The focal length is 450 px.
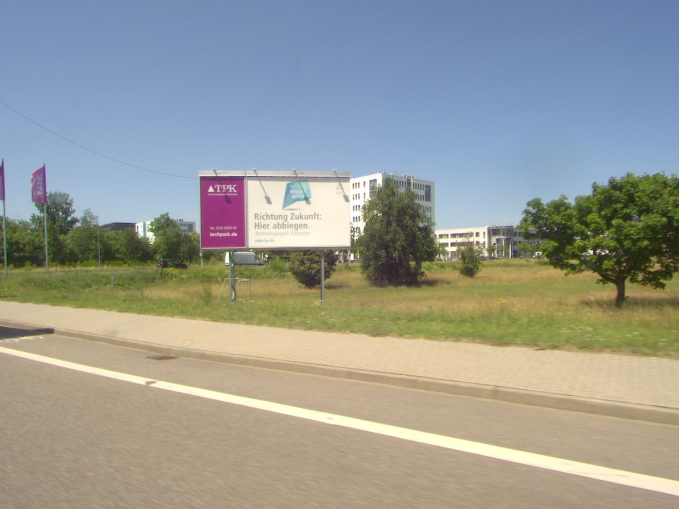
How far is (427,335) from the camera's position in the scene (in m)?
8.39

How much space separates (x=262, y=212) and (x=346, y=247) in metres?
4.94

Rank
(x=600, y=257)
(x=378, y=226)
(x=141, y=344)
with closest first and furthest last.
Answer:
(x=141, y=344) → (x=600, y=257) → (x=378, y=226)

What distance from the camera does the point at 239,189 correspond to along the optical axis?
79.8ft

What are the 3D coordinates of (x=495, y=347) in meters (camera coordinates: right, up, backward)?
(2.54, -1.46, -7.36)

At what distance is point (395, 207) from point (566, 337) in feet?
160

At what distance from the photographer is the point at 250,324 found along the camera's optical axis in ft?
35.2

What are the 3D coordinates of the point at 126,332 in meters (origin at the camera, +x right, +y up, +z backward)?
(-4.73, -1.67, -10.02)

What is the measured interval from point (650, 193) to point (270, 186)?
60.2 ft

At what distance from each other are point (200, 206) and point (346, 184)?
25.9ft

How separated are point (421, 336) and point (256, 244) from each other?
17.2 metres

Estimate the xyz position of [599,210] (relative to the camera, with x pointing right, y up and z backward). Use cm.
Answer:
(1291, 210, -2265)

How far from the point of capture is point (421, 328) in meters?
8.91

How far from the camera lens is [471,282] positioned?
60.3 meters

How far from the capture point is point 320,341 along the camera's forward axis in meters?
8.55

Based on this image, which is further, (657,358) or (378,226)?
(378,226)

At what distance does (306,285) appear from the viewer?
54.9 metres

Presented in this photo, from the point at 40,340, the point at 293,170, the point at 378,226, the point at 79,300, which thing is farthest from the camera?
the point at 378,226

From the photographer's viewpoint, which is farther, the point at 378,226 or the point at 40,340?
the point at 378,226

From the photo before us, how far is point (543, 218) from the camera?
2447 centimetres

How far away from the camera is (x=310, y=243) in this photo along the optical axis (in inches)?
975

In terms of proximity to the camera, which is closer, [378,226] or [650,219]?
[650,219]

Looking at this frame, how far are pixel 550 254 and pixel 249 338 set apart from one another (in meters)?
22.7
